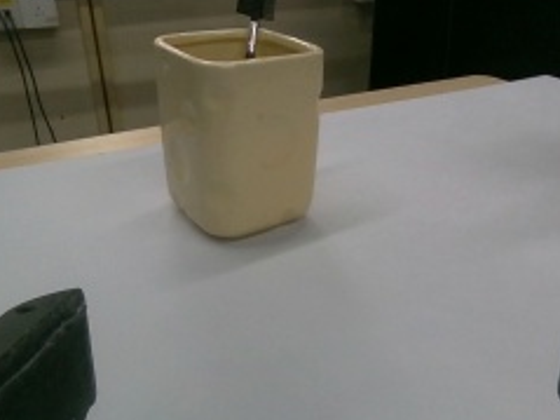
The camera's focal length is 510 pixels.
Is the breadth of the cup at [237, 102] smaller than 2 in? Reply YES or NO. NO
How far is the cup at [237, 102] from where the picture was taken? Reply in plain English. The camera is separated from the cup at [237, 102] by 26.7 cm.
